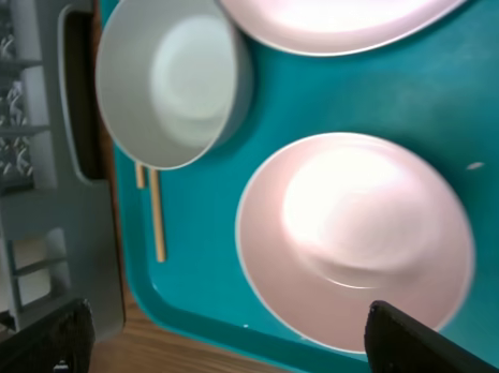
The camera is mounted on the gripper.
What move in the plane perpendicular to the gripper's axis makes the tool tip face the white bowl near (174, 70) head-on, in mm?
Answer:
43 left, 45 up
